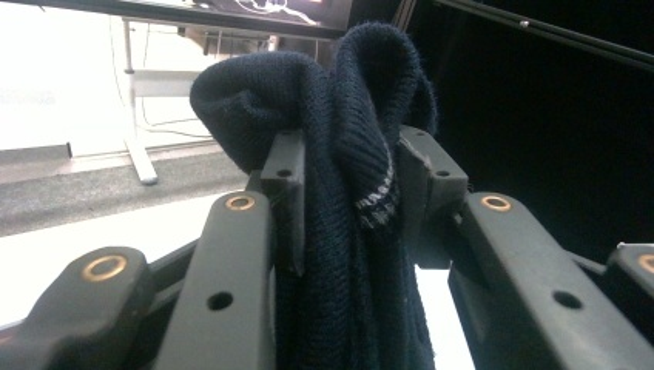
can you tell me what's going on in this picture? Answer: a robot gripper is holding a bunched-up piece of dark navy knit fabric, with a bright room and some carpet in the background.
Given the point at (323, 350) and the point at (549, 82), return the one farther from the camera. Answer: point at (549, 82)
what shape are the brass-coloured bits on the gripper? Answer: round, like little rings
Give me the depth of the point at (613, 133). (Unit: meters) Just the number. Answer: 1.094
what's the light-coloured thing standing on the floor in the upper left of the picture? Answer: it looks like a white metal leg with a foot, probably from a table or desk.
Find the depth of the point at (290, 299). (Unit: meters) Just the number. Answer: 0.084
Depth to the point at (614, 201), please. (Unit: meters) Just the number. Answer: 1.110
